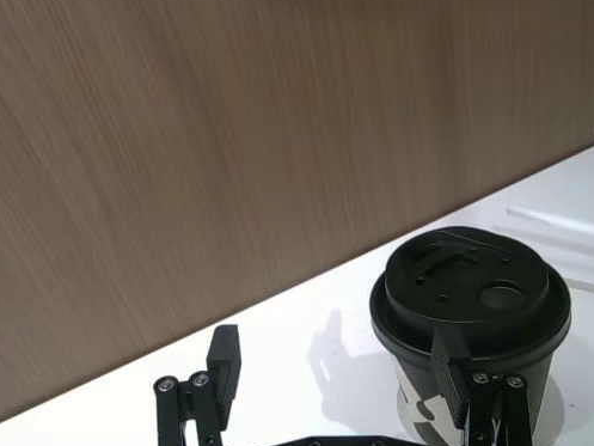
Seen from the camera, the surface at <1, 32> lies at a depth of 275 mm.
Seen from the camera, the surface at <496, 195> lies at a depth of 489 mm.
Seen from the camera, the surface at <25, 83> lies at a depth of 289 mm.
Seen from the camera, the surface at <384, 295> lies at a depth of 217 mm.
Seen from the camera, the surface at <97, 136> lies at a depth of 316 mm.
